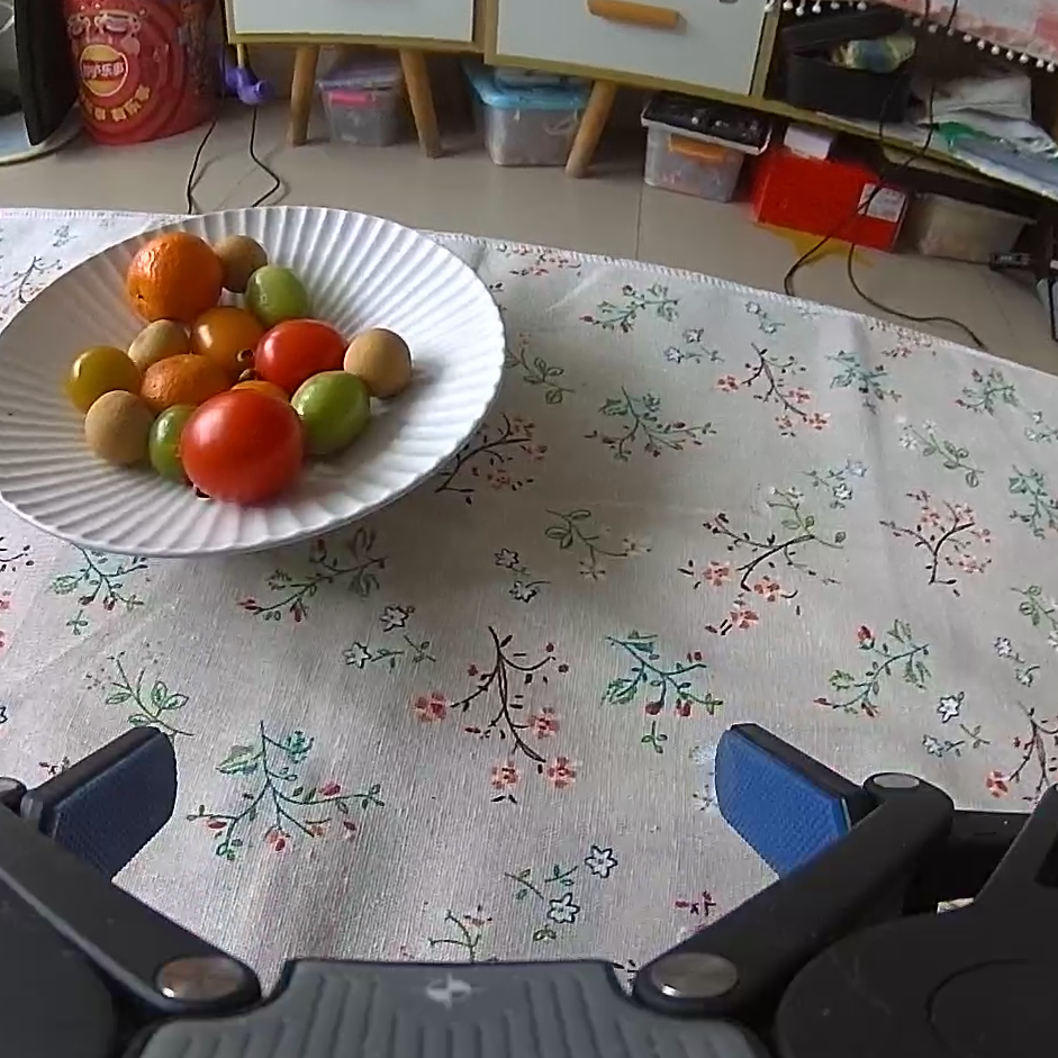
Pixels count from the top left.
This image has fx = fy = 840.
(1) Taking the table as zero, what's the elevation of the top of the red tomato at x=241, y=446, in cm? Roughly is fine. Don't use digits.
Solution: six centimetres
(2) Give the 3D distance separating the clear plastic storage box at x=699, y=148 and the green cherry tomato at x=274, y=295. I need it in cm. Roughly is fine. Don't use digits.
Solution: ninety-nine centimetres
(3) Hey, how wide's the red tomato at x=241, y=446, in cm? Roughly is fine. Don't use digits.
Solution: four centimetres
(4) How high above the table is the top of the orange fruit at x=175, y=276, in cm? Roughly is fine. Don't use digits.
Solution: six centimetres
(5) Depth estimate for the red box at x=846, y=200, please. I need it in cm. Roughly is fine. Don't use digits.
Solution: one hundred five centimetres
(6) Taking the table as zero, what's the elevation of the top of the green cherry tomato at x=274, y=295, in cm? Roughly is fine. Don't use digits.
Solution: four centimetres
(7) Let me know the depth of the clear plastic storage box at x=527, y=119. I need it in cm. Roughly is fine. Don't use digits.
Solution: one hundred thirteen centimetres
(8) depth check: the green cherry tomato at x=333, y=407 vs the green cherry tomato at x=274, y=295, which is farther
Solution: the green cherry tomato at x=274, y=295
